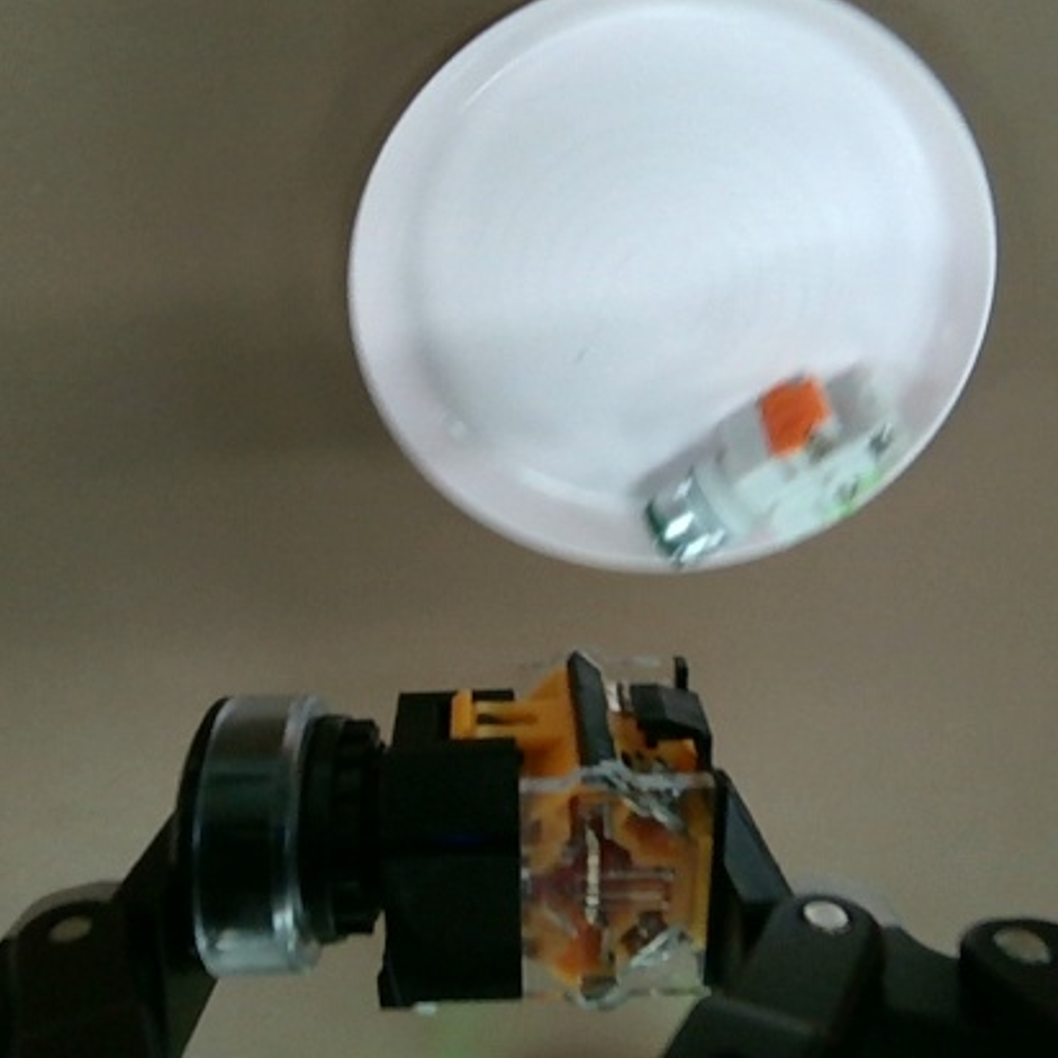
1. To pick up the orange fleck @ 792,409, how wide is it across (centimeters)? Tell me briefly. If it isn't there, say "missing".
Looks like 2.0 centimeters.
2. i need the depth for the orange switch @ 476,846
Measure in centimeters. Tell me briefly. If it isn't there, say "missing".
I'd estimate 11.6 centimeters.
